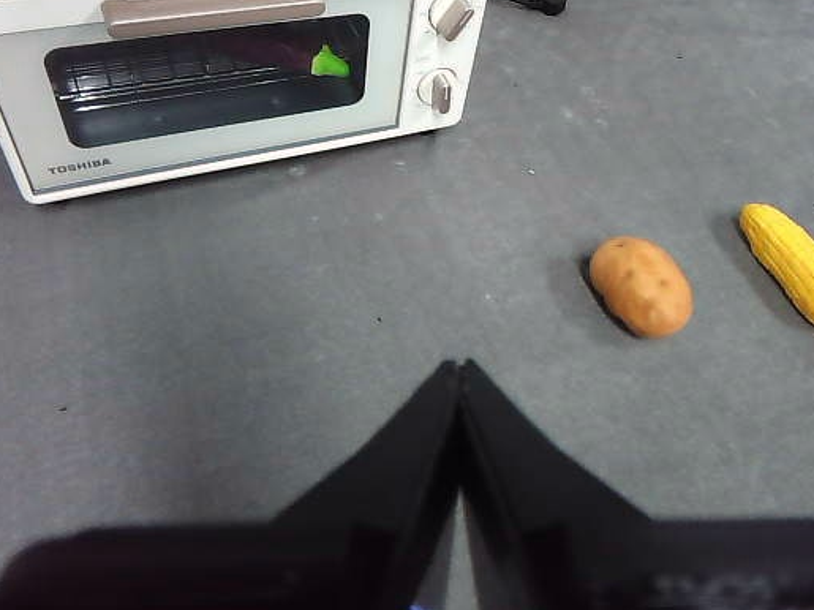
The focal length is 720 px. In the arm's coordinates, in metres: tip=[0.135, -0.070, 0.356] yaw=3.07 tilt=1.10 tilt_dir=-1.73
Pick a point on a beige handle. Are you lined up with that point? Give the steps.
Beige handle: pixel (131, 18)
Spot straight below the gripper: below the image
Gap right in the image ≈ -0.173 m
Gap up in the image ≈ 0.328 m
Image right, in the arm's axes = (cos(yaw), sin(yaw)) = (cos(3.07), sin(3.07)) = (-0.997, 0.072)
Image up, in the arm's axes = (-sin(yaw), cos(yaw)) = (-0.072, -0.997)
Move = gap right * image right + gap up * image up = -0.173 * (-0.997, 0.072) + 0.328 * (-0.072, -0.997) = (0.149, -0.339) m
Goal = tip + move = (0.135, -0.070) + (0.149, -0.339) = (0.284, -0.409) m
Length of the move = sqrt(0.149^2 + (-0.339)^2) = 0.370 m
Lined up (within 0.02 m)? 0.370 >= 0.02, so no
